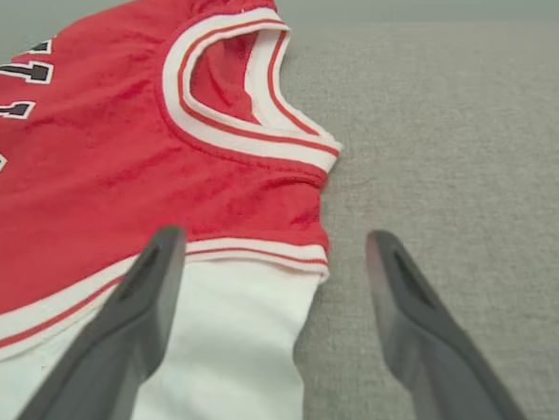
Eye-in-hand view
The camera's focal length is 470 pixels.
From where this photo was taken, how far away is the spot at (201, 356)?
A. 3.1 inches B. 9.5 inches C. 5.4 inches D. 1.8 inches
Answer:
C.
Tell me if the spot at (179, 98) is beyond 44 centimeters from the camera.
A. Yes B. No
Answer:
B.
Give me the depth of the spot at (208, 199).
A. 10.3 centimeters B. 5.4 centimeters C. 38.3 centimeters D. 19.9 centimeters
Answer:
D.
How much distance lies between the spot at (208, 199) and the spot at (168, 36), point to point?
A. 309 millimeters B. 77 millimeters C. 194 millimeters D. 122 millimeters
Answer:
D.
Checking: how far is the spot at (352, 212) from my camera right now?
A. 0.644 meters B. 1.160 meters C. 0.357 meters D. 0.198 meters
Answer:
D.
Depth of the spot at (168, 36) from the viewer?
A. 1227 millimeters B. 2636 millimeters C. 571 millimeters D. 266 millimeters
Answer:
D.
